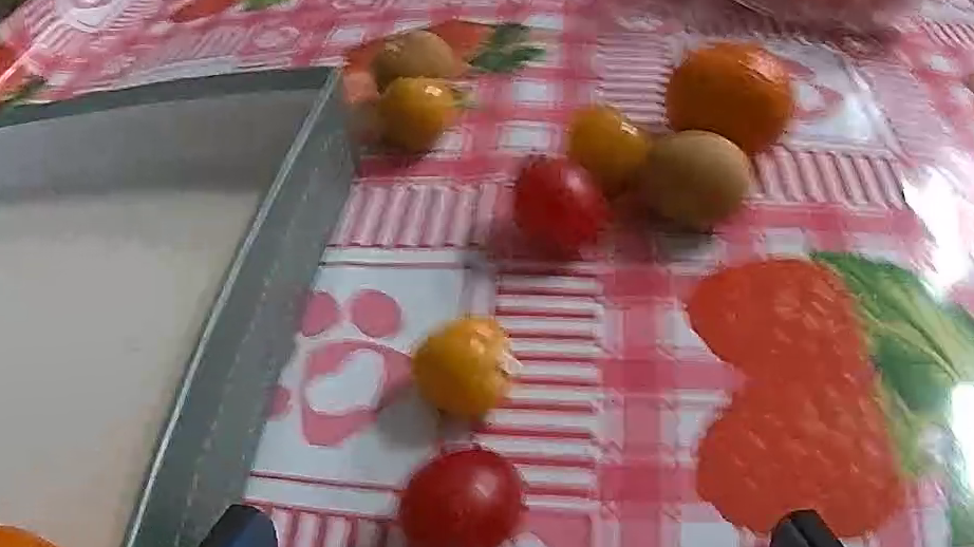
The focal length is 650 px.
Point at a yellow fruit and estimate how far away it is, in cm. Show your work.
Location: (462, 365)
Edge pixels: (430, 402), (503, 330)
Size in pixels = sqrt((503 - 430)**2 + (402 - 330)**2) = 103 px
Actual size ~ 2.1 cm
Distance = focal length * actual size / size in pixels = 650 * 2.1 / 103 = 13.3 cm
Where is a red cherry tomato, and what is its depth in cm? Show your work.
Location: (462, 504)
Edge pixels: (409, 541), (516, 470)
Size in pixels = sqrt((516 - 409)**2 + (541 - 470)**2) = 128 px
Actual size ~ 2.3 cm
Distance = focal length * actual size / size in pixels = 650 * 2.3 / 128 = 11.7 cm
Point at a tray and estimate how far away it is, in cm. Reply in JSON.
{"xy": [57, 332], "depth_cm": 16.0}
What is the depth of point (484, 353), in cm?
13.1
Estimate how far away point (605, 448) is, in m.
0.133
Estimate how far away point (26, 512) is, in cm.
12.5
